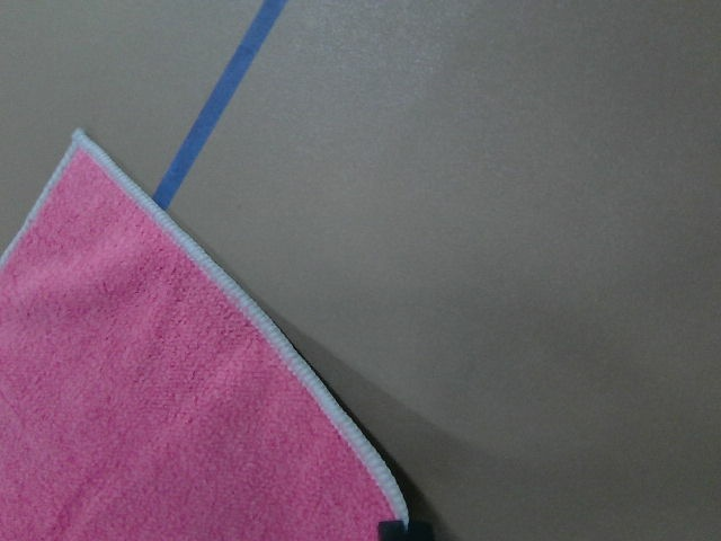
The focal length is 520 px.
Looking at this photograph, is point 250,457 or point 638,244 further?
point 250,457

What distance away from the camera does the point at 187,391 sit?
21.0 centimetres

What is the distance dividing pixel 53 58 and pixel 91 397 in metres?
0.169

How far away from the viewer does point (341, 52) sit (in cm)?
19.6

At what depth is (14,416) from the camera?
0.251 metres

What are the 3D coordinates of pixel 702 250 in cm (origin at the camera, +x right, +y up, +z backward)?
(9.7, 0.5, -14.7)

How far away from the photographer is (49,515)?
9.26 inches

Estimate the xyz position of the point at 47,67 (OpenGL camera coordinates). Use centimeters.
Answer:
(-15.8, 10.2, -26.1)

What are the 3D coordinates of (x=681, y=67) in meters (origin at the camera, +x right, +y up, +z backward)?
(0.094, 0.059, -0.153)

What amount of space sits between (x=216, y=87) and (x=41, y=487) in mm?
199

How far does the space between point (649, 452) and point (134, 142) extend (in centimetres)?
23.1

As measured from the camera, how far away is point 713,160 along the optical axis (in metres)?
0.148

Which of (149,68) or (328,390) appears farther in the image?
(149,68)

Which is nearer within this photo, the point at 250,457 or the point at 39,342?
the point at 250,457

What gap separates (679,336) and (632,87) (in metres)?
0.075

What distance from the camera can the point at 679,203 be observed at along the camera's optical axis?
150 millimetres

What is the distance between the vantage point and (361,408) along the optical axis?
0.597 ft

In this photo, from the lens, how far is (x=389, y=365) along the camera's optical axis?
0.180m

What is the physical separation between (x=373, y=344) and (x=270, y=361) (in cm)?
4.2

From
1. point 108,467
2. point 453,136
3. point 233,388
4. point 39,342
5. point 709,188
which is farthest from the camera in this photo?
point 39,342

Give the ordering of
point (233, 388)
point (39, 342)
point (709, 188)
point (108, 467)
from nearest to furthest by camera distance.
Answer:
1. point (709, 188)
2. point (233, 388)
3. point (108, 467)
4. point (39, 342)

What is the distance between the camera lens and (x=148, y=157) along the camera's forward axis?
0.754 feet

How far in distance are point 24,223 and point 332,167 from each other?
17.1 cm
